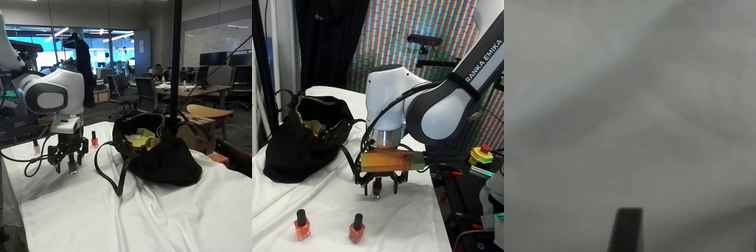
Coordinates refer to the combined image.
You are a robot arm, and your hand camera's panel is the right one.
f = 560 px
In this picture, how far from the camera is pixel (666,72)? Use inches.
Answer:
6.9 in
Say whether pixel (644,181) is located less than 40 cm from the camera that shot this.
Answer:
yes
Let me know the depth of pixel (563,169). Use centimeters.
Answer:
18.5 cm
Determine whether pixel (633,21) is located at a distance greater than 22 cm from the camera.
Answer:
no
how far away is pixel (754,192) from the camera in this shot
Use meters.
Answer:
0.177 m
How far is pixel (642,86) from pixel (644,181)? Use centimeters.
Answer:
3.1 cm
